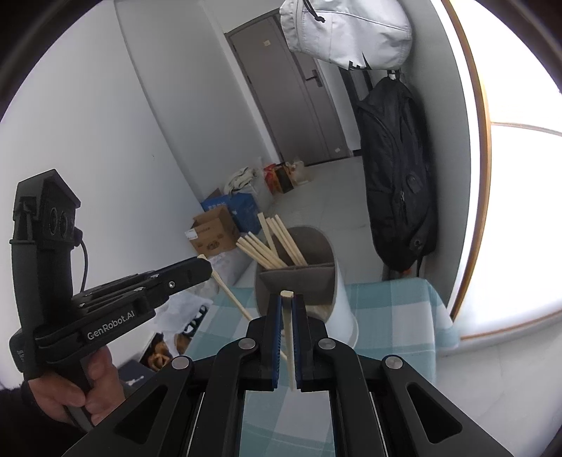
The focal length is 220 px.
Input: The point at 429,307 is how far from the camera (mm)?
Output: The estimated depth of the point at 429,307 from the camera is 283 mm.
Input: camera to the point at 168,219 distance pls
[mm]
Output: The point at 168,219 is at a depth of 1175 mm.
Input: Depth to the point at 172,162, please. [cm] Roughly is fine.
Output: The point at 172,162 is at a depth of 120 cm.
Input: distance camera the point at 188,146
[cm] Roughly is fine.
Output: From the viewpoint of this photo, the point at 188,146 is 135 cm away.
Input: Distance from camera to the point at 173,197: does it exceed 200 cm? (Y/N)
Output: N
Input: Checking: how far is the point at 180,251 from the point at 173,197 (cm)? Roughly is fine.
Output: Going straight from the point at 180,251 to the point at 173,197 covers 35 cm.
